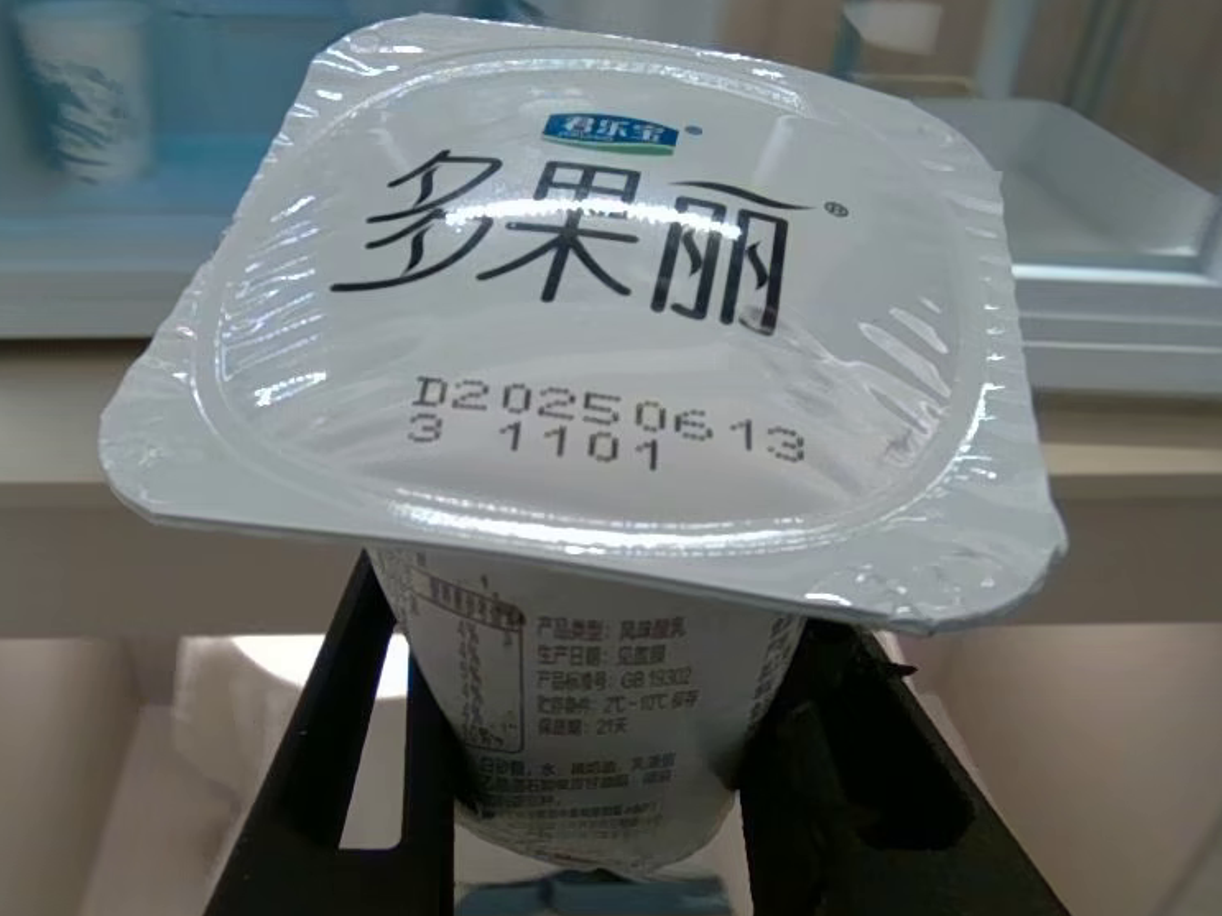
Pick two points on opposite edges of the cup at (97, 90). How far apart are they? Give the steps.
Real size ≈ 6.1 cm
Edges: (40, 92), (149, 89)
Size in pixels = √((149 − 40)² + (92 − 89)²) = 109 px
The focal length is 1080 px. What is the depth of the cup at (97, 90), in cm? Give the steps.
Distance from the camera = focal length × real size / size in pixels = 1080 × 6.1 / 109 = 60.4 cm
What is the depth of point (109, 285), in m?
0.562
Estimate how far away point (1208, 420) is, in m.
0.557
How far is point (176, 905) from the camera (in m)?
0.894
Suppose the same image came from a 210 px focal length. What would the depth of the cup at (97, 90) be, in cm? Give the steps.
Distance from the camera = focal length × real size / size in pixels = 210 × 6.1 / 109 = 11.8 cm
